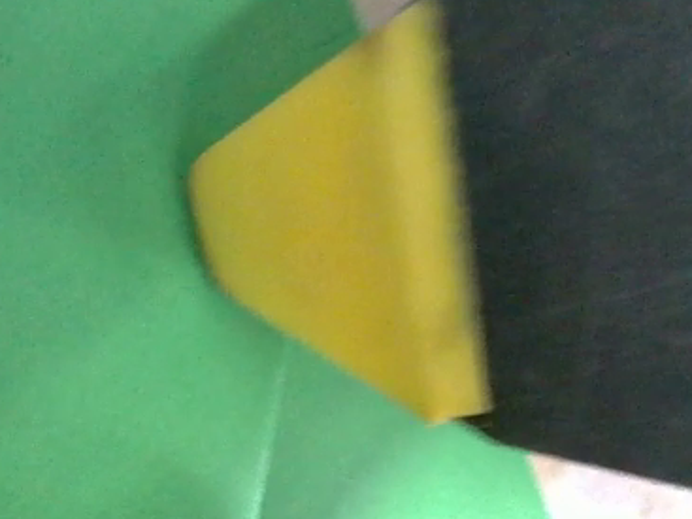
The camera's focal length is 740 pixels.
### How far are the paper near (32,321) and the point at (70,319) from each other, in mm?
Around 4 millimeters.

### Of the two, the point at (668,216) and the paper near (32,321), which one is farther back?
The paper near (32,321).

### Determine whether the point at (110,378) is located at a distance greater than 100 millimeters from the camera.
No.

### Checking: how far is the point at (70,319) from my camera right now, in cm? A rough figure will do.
Around 8 centimeters.

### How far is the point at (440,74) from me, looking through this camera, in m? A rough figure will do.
Around 0.05 meters.

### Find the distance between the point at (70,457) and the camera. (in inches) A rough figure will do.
Around 3 inches.

